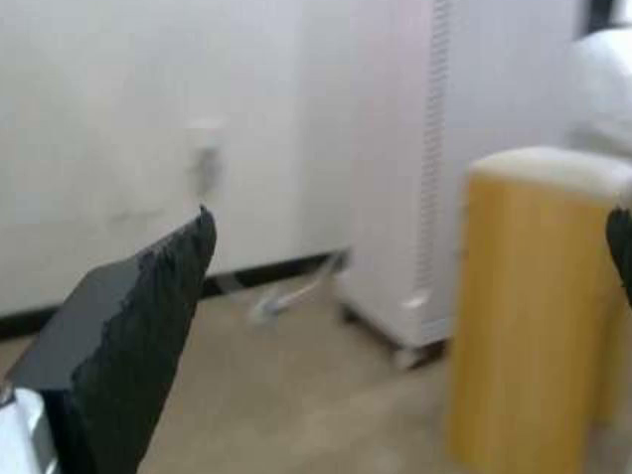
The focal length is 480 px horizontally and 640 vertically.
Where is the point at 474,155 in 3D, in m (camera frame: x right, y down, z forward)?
(0.380, -0.146, 1.115)

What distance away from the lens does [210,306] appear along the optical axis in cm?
144.2

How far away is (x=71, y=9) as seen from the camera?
3.989 feet

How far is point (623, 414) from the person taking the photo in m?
1.015

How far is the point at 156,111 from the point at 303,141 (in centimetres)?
44.1

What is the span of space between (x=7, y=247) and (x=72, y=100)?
1.022ft

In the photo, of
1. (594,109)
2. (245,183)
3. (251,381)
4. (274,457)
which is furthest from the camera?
(594,109)

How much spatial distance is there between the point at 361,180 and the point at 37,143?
0.791 m

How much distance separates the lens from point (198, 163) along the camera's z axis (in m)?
1.413

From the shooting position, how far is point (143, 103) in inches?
52.16

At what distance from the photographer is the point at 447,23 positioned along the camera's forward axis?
1010mm

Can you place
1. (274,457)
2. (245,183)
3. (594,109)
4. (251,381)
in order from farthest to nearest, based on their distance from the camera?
(594,109) → (245,183) → (251,381) → (274,457)

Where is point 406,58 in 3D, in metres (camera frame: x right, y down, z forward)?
(0.207, -0.304, 1.071)

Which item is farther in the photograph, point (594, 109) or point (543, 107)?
point (594, 109)

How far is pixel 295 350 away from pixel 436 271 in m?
0.391

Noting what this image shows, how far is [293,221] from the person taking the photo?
1.580 meters

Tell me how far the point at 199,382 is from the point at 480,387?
0.621m

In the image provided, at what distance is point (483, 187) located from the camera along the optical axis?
2.634 feet

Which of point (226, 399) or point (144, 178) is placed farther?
point (144, 178)

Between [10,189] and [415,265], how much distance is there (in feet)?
3.218

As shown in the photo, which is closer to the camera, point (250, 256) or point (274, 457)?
point (274, 457)

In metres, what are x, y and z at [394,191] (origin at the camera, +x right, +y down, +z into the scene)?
(0.190, -0.083, 1.148)

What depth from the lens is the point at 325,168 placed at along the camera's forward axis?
1613 mm
